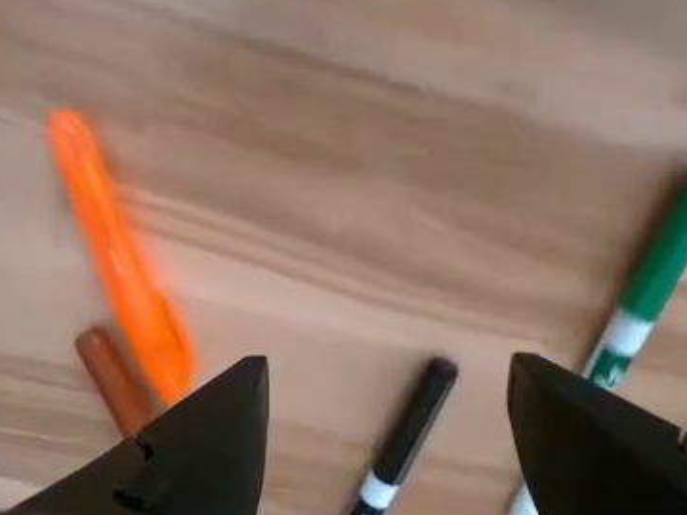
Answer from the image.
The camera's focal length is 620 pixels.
Would the right arm have the shorter reach to the green marker at pixel (676, 243), if arms stood at the photo's left and right edges? yes
Which way, rightward or leftward in the camera's view, must the black-and-white marker at pixel (399, 447) be slid to knock into the green marker at pixel (676, 243)? rightward
